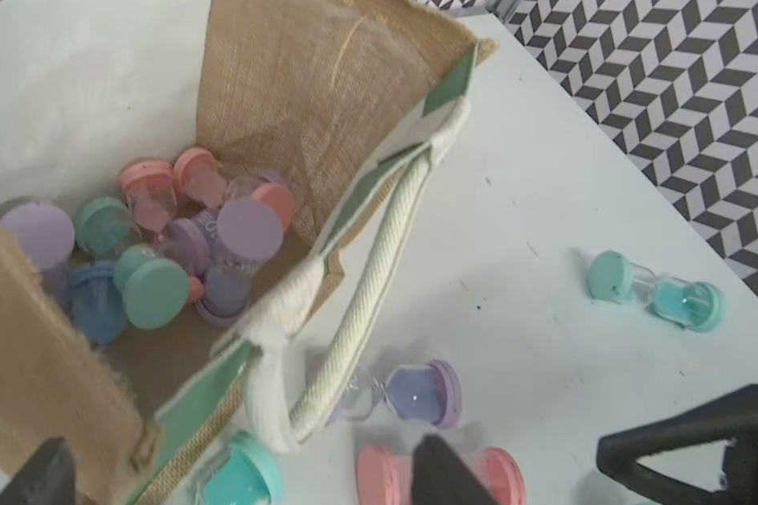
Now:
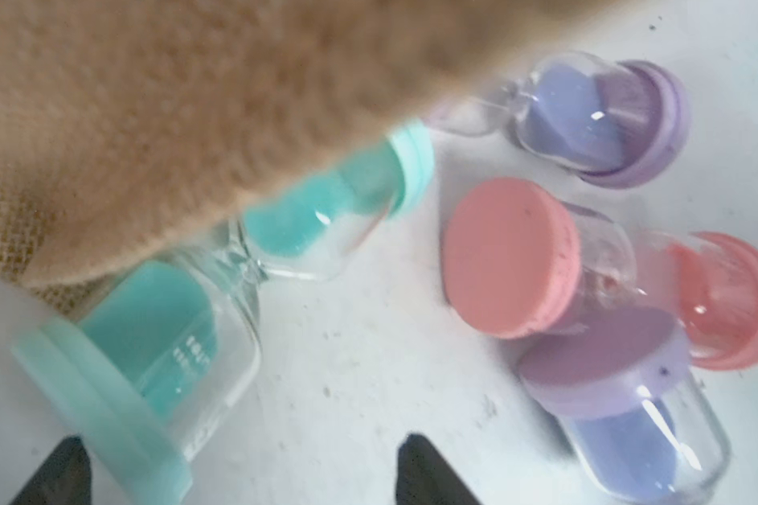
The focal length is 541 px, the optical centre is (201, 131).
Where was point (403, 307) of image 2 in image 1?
out of view
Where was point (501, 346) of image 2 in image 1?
out of view
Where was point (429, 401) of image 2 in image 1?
out of view
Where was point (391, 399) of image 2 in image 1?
out of view
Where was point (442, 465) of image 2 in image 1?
on the gripper
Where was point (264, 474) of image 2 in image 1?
out of view
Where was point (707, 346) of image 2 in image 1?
out of view
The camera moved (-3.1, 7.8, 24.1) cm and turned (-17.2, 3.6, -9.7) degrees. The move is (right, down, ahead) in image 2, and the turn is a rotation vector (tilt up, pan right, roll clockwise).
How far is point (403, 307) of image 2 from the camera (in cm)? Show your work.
Match in image 1: out of view, so can't triangulate
Depth ≈ 17.0 cm
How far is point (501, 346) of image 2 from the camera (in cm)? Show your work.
Match in image 1: out of view, so can't triangulate
Depth ≈ 17.7 cm
